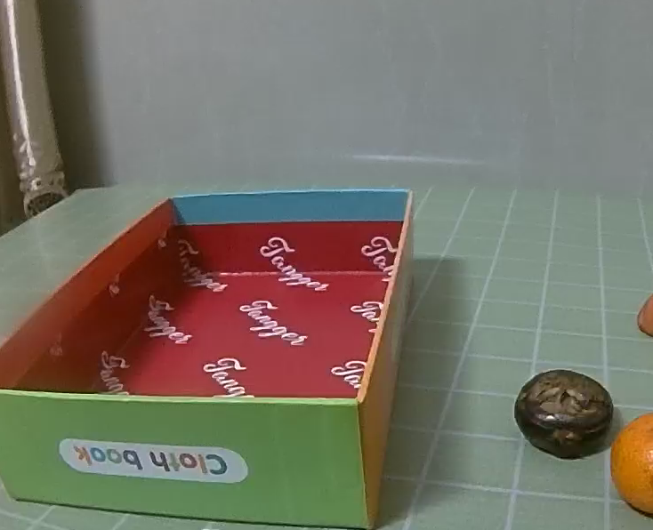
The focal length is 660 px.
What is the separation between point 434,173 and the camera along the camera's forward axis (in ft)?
2.195

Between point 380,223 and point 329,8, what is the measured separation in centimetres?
32.4

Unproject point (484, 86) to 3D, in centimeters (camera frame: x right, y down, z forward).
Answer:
(14.6, -17.6, 61.9)

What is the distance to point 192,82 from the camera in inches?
28.90

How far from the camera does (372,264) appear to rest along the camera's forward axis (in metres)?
0.442

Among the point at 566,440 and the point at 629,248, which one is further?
the point at 629,248

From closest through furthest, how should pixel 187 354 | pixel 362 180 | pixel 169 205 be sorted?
pixel 187 354 < pixel 169 205 < pixel 362 180

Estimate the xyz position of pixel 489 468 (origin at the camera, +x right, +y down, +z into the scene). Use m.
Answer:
(0.066, 0.083, 0.258)

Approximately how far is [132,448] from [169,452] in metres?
0.016

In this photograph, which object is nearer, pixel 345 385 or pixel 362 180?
pixel 345 385

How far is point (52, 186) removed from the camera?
781mm

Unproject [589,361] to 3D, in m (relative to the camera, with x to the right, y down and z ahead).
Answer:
(0.136, 0.049, 0.325)

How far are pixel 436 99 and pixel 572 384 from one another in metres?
0.436

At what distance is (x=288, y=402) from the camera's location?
0.693 feet

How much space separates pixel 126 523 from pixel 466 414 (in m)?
0.158

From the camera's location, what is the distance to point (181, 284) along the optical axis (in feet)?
1.497

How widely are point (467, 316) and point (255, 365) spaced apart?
12.8cm

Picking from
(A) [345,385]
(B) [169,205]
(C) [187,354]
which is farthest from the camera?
(B) [169,205]

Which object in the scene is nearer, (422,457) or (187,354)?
(422,457)

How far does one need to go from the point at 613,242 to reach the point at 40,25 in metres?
0.734

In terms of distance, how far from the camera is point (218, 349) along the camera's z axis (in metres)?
0.366

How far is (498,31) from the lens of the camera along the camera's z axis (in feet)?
1.951

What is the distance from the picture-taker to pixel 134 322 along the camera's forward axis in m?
0.398
